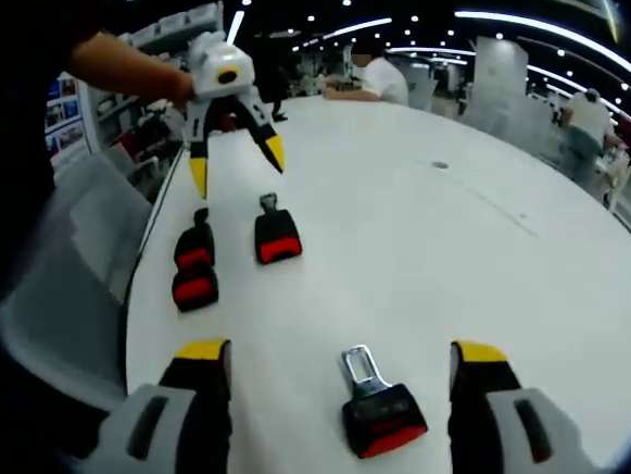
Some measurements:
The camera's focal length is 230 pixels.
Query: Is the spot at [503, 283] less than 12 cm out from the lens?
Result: no
